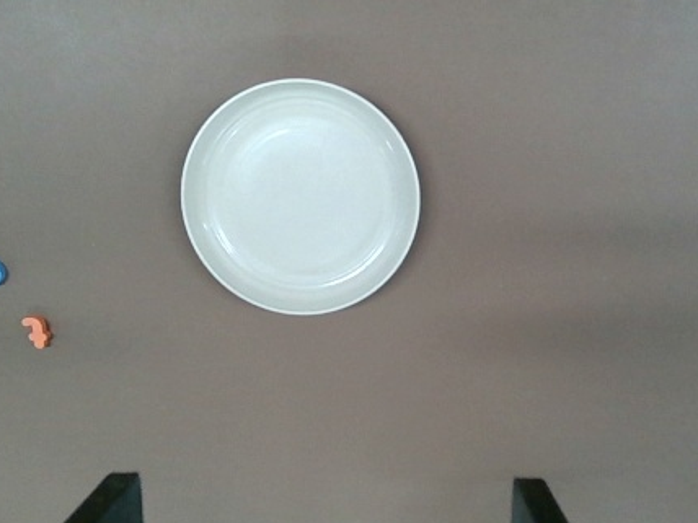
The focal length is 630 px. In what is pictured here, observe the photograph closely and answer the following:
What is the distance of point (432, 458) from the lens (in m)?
0.61

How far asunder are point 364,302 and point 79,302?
26.2cm

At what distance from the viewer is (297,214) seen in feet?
1.81

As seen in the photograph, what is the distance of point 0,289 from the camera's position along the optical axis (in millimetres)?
588

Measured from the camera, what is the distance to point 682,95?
515 mm

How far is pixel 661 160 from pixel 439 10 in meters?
0.23

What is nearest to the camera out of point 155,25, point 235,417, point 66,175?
point 155,25

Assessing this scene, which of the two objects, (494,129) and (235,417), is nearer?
(494,129)

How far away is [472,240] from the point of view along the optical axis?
555mm

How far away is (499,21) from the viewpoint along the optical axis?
1.666ft

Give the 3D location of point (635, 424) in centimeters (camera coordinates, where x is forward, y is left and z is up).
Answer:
(59.3, -27.5, -15.7)

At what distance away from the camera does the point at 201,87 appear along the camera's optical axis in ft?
1.75

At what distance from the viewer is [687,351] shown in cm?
57.1

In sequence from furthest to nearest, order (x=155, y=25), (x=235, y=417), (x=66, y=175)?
(x=235, y=417) → (x=66, y=175) → (x=155, y=25)

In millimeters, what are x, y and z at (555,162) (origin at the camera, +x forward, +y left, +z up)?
(534, -177, 85)

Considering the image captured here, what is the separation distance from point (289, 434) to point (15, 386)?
0.872 ft

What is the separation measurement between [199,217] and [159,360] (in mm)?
151

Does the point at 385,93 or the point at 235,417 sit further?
the point at 235,417

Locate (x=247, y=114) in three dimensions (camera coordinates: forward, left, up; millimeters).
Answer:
(525, 84, 121)

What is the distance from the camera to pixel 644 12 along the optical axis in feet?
1.64

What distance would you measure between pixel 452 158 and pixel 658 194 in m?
0.18

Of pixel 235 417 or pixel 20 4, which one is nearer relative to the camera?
pixel 20 4

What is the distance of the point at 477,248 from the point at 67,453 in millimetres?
446
